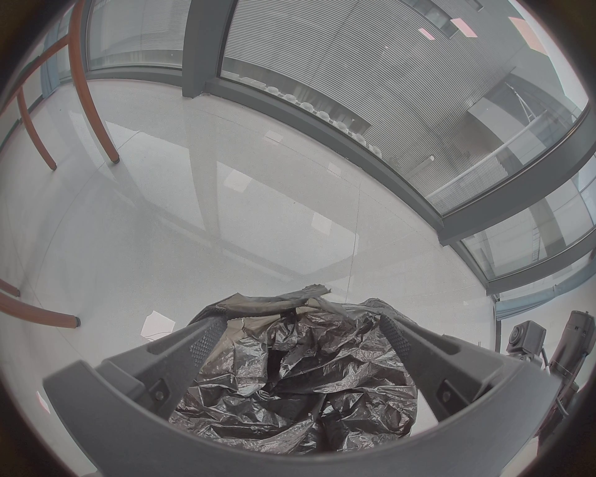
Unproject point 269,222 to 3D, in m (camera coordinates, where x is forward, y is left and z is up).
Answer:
(0.381, 0.070, 0.039)

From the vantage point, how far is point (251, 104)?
0.509 m

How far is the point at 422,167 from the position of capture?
1.996 ft

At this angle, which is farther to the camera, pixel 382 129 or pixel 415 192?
pixel 415 192

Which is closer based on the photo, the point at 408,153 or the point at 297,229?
the point at 297,229

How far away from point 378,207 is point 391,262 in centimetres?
21.8

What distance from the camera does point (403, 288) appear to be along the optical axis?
0.481m

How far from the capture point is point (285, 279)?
13.67 inches

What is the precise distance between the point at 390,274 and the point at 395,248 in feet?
0.380

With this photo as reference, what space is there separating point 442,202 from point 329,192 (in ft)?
2.410

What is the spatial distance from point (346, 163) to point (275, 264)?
508 mm

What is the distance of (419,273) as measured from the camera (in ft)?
1.803

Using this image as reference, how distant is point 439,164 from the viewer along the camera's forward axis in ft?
1.833

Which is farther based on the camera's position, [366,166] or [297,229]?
[366,166]

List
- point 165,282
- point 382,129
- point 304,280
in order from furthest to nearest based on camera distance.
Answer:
point 382,129, point 304,280, point 165,282

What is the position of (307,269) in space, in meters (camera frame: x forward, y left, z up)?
(0.375, -0.020, -0.072)

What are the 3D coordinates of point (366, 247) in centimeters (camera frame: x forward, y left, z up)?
(47.5, -20.6, -2.7)

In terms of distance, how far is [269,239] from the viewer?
36.5cm

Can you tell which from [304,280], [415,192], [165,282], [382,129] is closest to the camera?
[165,282]

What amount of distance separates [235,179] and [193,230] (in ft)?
0.554

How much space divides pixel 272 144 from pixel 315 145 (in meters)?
0.184

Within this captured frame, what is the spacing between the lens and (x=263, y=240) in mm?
359

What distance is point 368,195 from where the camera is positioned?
583mm
